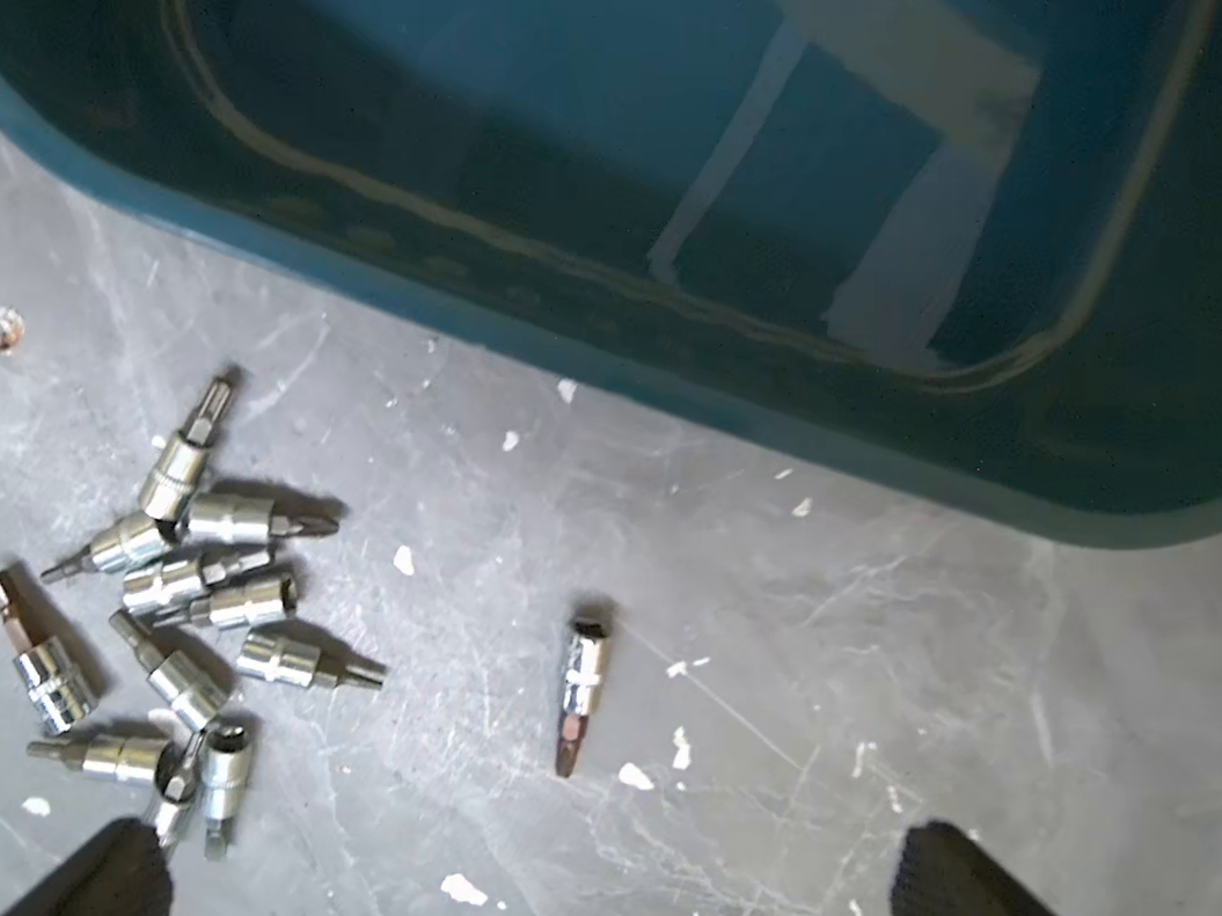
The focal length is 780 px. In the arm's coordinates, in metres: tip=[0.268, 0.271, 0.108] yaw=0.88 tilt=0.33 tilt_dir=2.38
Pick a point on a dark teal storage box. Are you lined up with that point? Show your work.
Dark teal storage box: at (945, 97)
Where the gripper would land: (508, 569)
Gap right in the picture: about 0.099 m
Gap up in the picture: about 0.106 m
Picture right, in the arm's axes = (cos(yaw), sin(yaw)) = (cos(0.88), sin(0.88)) = (0.637, 0.771)
Picture up, in the arm's axes = (-sin(yaw), cos(yaw)) = (-0.771, 0.637)
Move = gap right * picture right + gap up * picture up = 0.099 * (0.637, 0.771) + 0.106 * (-0.771, 0.637) = (-0.019, 0.144) m
New position = tip + move = (0.268, 0.271) + (-0.019, 0.144) = (0.249, 0.415) m
Length of the move = sqrt((-0.019)^2 + 0.144^2) = 0.145 m
Lined up (within 0.02 m)? 0.145 >= 0.02, so no
